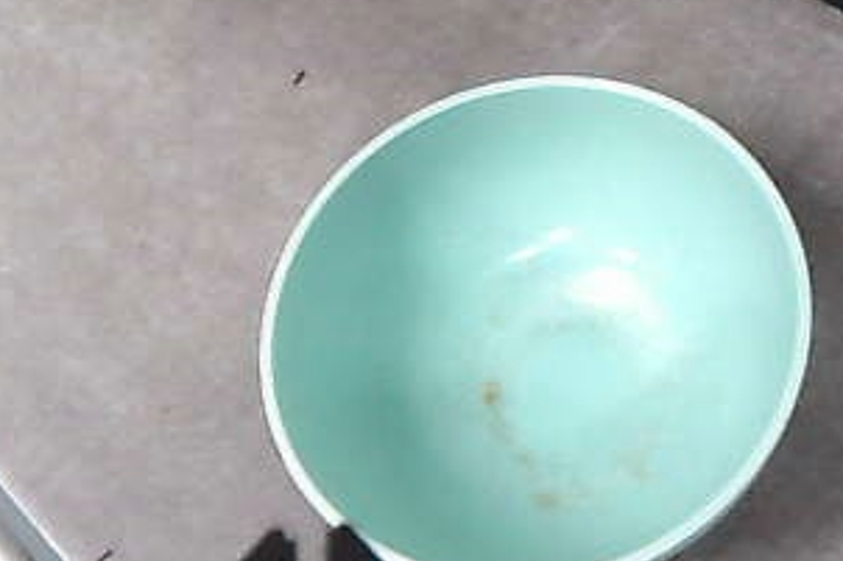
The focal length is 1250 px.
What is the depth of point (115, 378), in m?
0.37
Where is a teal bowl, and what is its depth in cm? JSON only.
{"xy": [540, 305], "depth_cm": 32.9}
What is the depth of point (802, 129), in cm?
32.3
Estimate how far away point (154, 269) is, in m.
0.39
